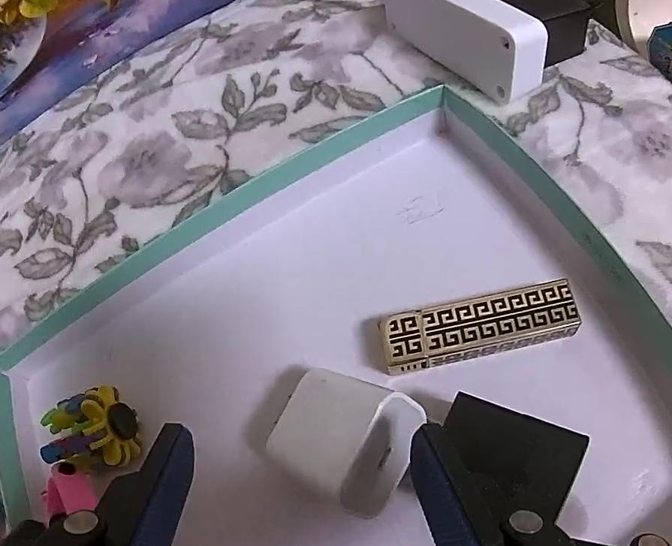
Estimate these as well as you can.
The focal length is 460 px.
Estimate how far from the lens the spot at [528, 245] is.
Looks like 7.8in.
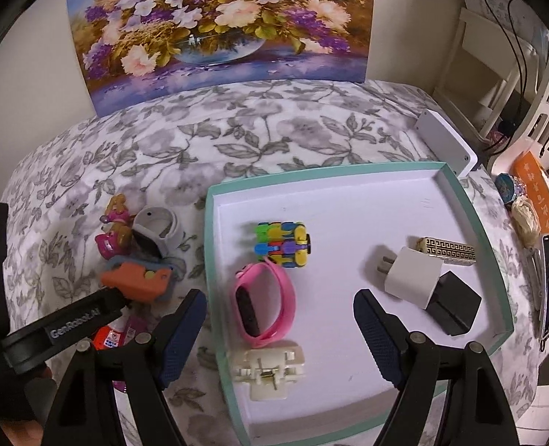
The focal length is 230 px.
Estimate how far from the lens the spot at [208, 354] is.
Looks like 6.3in.
